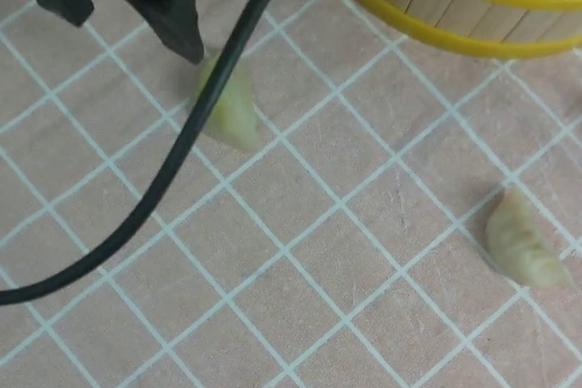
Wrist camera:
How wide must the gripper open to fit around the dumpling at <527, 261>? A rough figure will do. ~26 millimeters
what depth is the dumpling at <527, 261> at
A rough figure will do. ~378 millimeters
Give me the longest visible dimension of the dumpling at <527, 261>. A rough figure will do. ~48 millimeters
